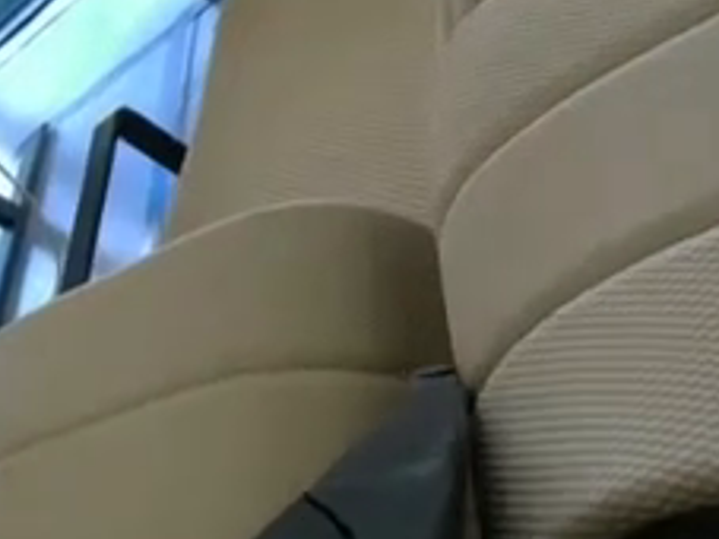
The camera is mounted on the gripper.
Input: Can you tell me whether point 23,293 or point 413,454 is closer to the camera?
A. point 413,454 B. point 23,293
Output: A.
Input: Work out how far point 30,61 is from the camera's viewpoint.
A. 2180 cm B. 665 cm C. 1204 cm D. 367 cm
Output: D.
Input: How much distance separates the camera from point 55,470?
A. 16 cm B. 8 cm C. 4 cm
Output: A.
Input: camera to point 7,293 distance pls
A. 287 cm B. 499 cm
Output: A.
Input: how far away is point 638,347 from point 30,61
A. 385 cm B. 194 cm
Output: A.
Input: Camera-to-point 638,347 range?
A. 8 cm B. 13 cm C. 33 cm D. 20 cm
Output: A.
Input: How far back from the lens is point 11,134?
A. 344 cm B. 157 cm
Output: A.
